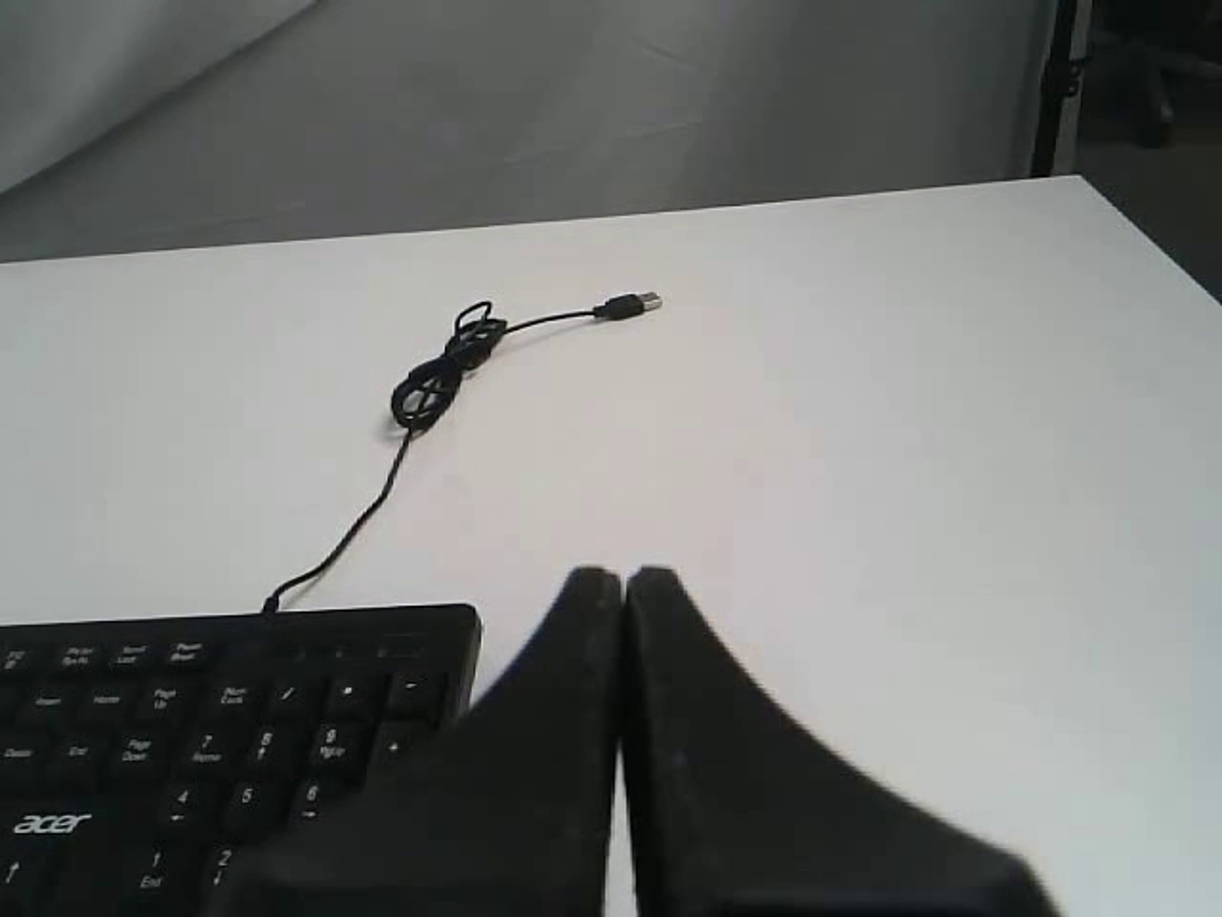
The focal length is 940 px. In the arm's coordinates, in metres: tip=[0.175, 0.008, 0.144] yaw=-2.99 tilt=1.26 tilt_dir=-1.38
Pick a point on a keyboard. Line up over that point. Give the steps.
Keyboard: pixel (209, 736)
Going straight down, the gripper lands: below the picture
Offset right in the picture ≈ -0.135 m
Offset up in the picture ≈ 0.091 m
Picture right, in the arm's axes = (cos(yaw), sin(yaw)) = (cos(-2.99), sin(-2.99)) = (-0.989, -0.151)
Picture up, in the arm's axes = (-sin(yaw), cos(yaw)) = (0.151, -0.989)
Move = offset right · picture right + offset up · picture up = -0.135 · (-0.989, -0.151) + 0.091 · (0.151, -0.989) = (0.147, -0.070) m
Goal = tip + move = (0.175, 0.008) + (0.147, -0.070) = (0.322, -0.062) m
Distance to move = √(0.147² + (-0.070)²) = 0.163 m
Lined up before the move (within 0.02 m)? 0.163 ≥ 0.02, so no
